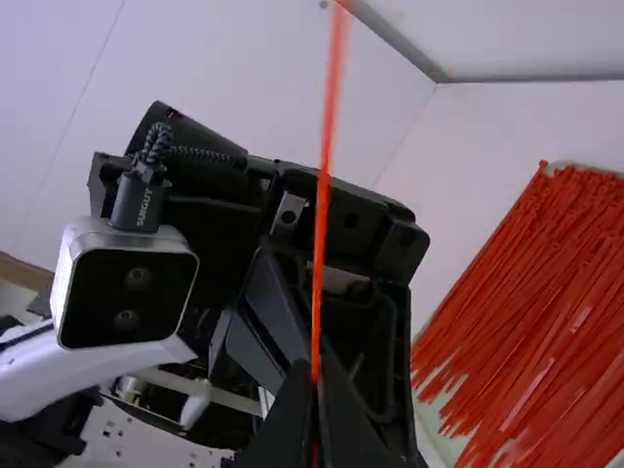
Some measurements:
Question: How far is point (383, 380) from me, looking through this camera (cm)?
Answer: 12.1 centimetres

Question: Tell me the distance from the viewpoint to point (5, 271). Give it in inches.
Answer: 90.5 inches

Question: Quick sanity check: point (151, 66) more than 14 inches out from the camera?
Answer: yes

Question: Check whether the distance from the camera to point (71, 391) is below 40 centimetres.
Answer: yes

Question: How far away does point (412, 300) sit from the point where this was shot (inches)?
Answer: 24.0 inches

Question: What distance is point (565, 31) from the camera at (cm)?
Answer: 48.5 centimetres

